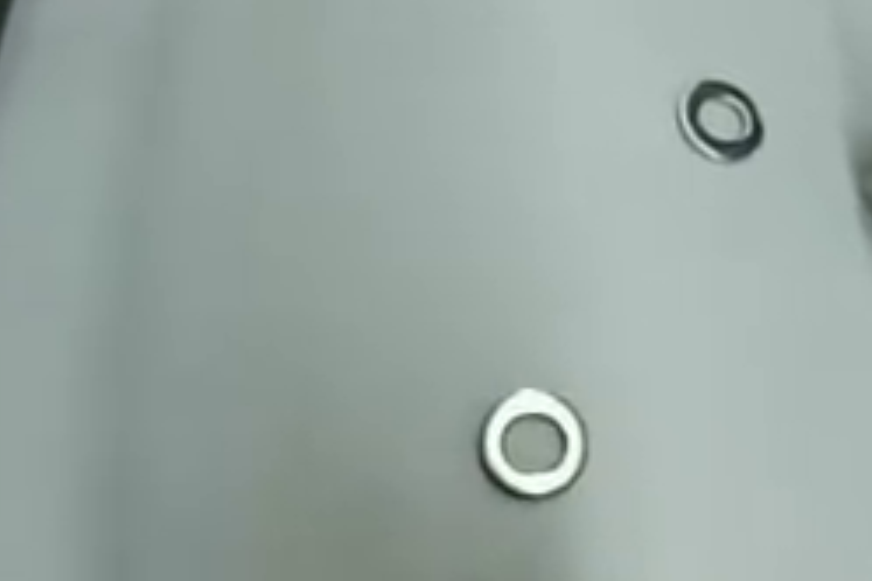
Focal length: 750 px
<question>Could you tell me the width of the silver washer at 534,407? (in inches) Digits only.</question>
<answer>0.7</answer>
